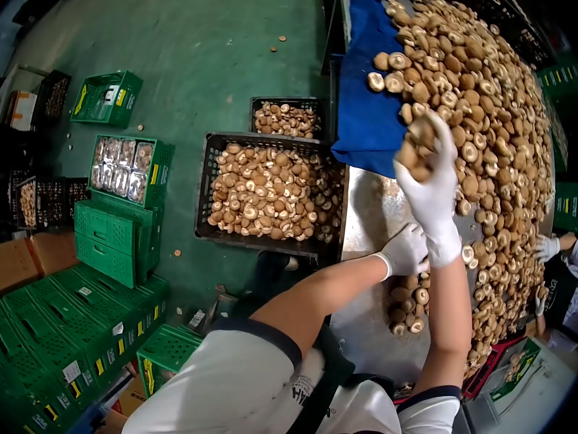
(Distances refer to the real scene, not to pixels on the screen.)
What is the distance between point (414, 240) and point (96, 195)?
1.798 m

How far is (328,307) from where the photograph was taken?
0.870 feet

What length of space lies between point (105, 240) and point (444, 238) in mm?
1438

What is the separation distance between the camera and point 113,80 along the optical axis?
40.00 inches

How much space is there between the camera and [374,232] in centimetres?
44.9

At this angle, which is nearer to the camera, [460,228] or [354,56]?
[354,56]

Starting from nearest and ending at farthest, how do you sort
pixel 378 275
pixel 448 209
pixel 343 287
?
pixel 448 209 → pixel 343 287 → pixel 378 275

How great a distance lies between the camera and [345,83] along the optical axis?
15.93 inches

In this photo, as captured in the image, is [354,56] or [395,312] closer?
[354,56]

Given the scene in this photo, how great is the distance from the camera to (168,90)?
1.138 m

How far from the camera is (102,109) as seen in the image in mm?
1084

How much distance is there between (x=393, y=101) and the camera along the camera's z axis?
0.406 meters

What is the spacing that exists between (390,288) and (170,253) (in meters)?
1.302

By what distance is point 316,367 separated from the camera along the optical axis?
217 millimetres

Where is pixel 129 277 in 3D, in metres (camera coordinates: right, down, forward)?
(-0.876, 0.340, 0.963)

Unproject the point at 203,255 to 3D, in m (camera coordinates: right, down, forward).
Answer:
(-0.541, 0.245, 1.326)

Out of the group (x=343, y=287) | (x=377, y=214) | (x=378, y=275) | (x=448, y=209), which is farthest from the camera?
(x=377, y=214)

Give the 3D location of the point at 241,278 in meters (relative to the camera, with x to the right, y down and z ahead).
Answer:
(-0.281, 0.368, 1.272)

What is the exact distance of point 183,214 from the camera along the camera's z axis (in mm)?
1299

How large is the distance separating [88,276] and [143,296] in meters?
0.452

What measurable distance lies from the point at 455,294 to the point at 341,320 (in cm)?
29.2

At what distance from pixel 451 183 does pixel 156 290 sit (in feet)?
4.804

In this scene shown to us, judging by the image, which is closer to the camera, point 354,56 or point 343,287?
point 343,287
